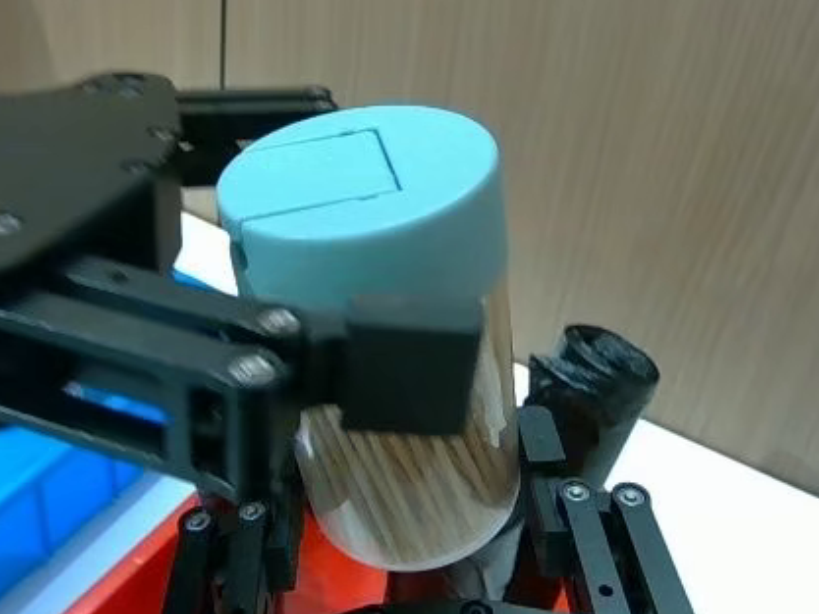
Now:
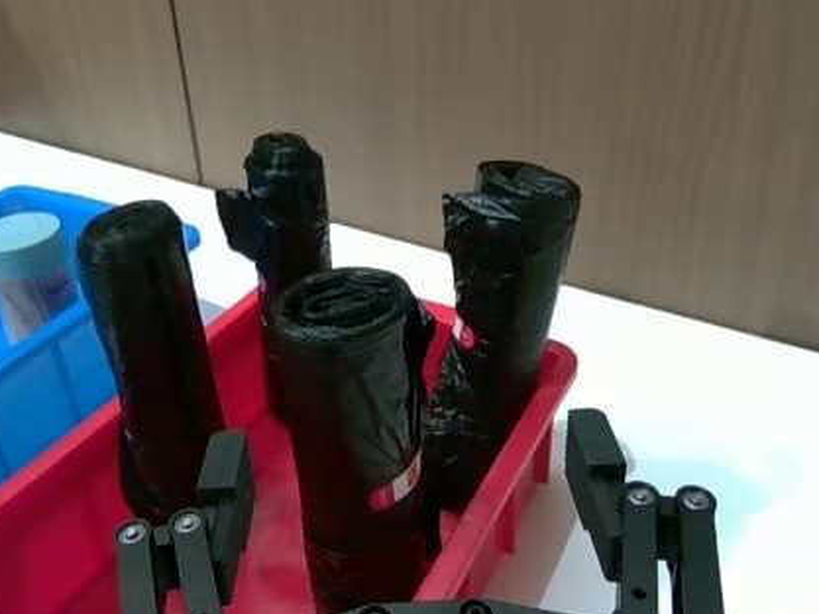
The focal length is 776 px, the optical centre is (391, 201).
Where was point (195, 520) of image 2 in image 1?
on the gripper
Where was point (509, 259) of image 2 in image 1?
[585, 428]
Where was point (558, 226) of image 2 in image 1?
[635, 406]
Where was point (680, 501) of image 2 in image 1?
on the gripper
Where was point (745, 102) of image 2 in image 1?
[783, 264]
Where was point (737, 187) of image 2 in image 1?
[760, 335]
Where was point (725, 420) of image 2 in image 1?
[726, 558]
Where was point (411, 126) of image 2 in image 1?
hidden
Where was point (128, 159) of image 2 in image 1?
hidden
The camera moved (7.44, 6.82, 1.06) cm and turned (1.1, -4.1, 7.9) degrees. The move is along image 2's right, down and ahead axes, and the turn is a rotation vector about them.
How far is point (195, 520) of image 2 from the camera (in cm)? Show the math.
Match in image 1: it moves with the camera, so can't triangulate
Depth ~ 13.7 cm
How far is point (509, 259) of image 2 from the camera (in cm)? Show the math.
Match in image 1: (585, 428)
Lens distortion: small
With the camera's turn undone = (585, 428) rotated by (-1.1, 4.1, -7.9) degrees = (678, 416)
Parallax in x = 678 - 509 = 169 px
Pixels from centre = 678 - 391 = 287 px
Depth = (focal length * move right - pixels from centre * move ahead) / parallax = (776 * 7.44 - 287 * 1.06) / 169 = (5773.44 - 304.22) / 169 = 5469.22 / 169 = 32.4 cm
